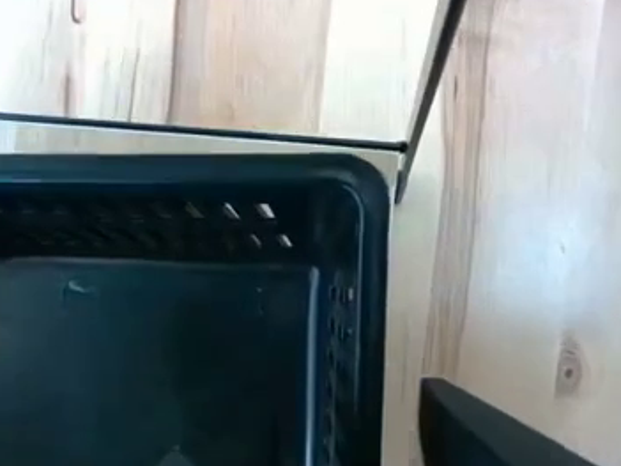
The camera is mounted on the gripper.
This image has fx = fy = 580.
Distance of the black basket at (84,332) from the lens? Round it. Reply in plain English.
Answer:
20cm from the camera.
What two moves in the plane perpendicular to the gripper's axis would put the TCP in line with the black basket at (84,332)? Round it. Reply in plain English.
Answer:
It's 9cm to the left and 2cm down.
